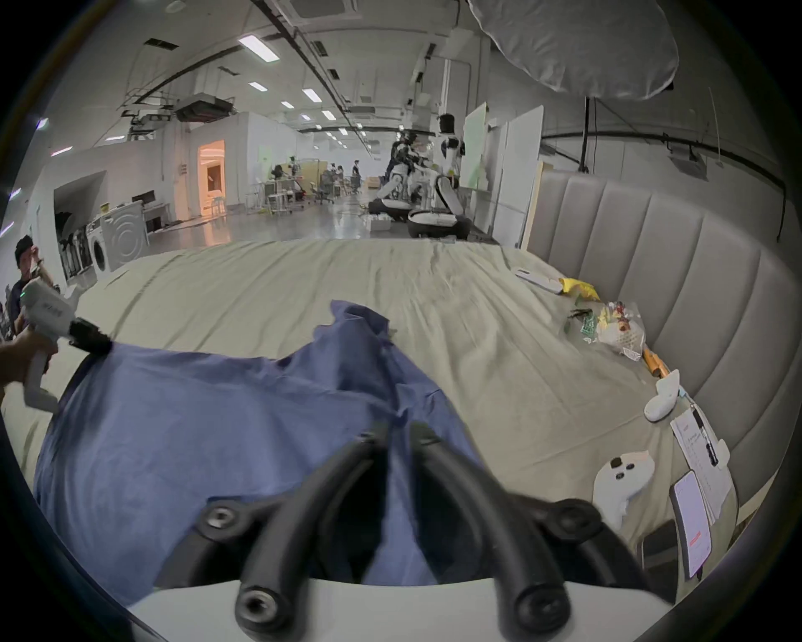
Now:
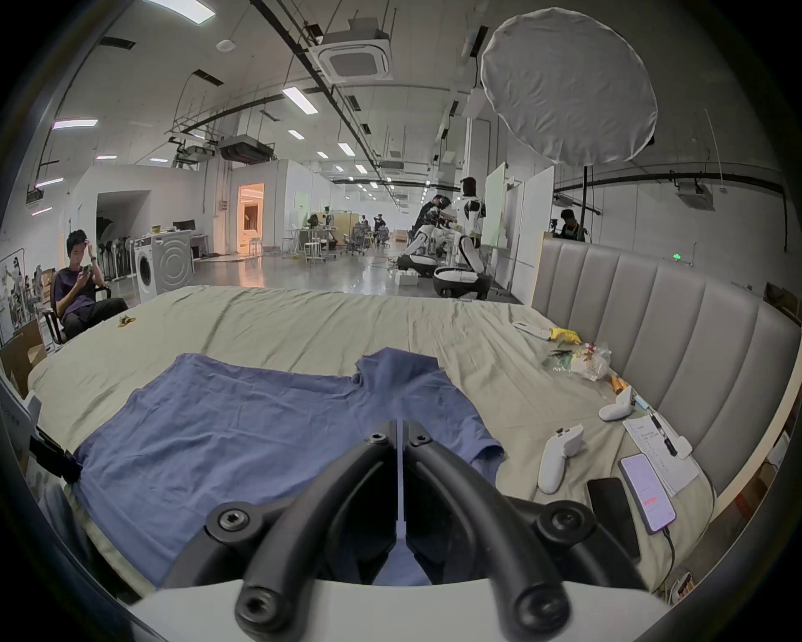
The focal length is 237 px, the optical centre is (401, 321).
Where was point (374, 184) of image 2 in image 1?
[343, 131]
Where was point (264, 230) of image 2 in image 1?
[227, 189]
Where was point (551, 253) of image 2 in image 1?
[553, 188]
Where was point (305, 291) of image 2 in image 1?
[245, 244]
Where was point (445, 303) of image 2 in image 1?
[422, 245]
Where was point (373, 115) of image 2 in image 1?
[341, 59]
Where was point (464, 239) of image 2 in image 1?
[441, 179]
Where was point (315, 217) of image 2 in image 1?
[279, 168]
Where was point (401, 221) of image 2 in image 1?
[373, 168]
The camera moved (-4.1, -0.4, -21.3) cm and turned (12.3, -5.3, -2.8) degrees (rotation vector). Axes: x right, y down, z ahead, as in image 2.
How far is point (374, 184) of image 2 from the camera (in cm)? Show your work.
In image 1: (343, 131)
Lens distortion: too large to triangulate
Depth by eye ≈ 636.0 cm
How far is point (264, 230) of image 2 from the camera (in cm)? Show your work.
In image 1: (227, 189)
Lens distortion: too large to triangulate
Depth by eye ≈ 586.5 cm
